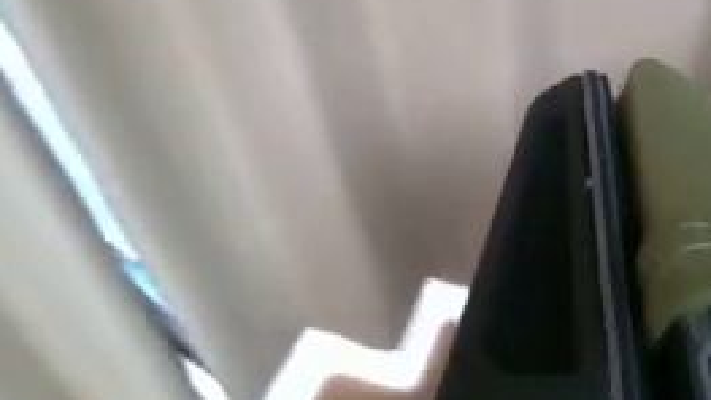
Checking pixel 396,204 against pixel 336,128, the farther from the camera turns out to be pixel 396,204.
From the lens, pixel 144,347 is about 99.7 centimetres away.
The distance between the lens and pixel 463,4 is 80.3 centimetres.
